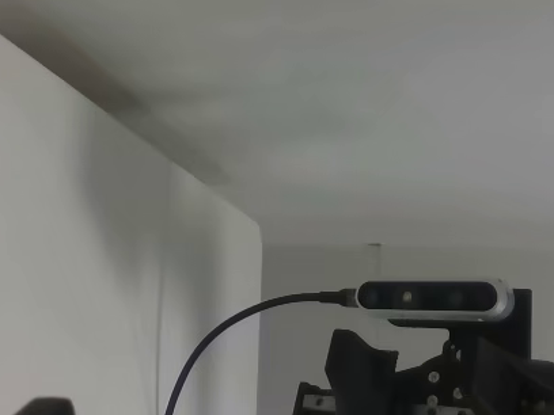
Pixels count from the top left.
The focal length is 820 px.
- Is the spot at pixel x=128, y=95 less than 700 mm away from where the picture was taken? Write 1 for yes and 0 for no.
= 1
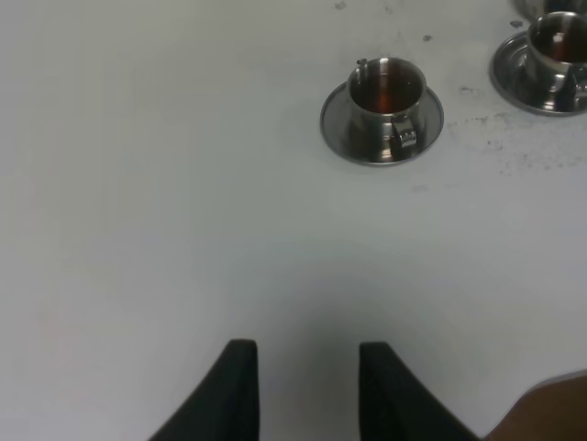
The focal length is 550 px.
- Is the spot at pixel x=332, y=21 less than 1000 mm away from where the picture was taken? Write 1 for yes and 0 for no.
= 1
